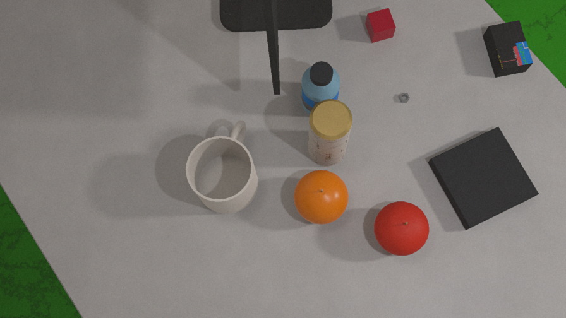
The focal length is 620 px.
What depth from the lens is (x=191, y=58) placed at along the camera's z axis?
932mm

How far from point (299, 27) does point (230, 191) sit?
267 mm

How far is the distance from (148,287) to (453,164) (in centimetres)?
44.7

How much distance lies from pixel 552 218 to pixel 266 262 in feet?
1.296

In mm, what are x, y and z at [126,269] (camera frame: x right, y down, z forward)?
(-213, 150, 853)

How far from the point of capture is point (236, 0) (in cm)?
94.4

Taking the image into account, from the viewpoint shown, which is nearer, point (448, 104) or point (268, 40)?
point (268, 40)

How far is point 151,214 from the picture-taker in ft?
2.859

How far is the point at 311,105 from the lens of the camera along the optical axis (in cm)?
86.0

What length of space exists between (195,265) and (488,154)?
42.9 cm

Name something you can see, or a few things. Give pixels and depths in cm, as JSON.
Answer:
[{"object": "bottle", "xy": [319, 84], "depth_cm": 81.1}, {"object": "box", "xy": [482, 178], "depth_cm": 84.8}, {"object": "block", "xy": [380, 25], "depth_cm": 90.1}]

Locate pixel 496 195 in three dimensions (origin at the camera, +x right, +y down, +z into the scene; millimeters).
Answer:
(287, 49, 841)

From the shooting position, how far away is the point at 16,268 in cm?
163.7

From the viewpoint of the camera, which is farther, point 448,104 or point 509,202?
point 448,104

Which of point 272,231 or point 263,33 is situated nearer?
point 272,231

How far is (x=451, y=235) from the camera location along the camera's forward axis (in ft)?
2.792

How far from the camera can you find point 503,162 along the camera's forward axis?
85.3cm

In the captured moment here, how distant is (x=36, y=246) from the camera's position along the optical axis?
5.415 feet
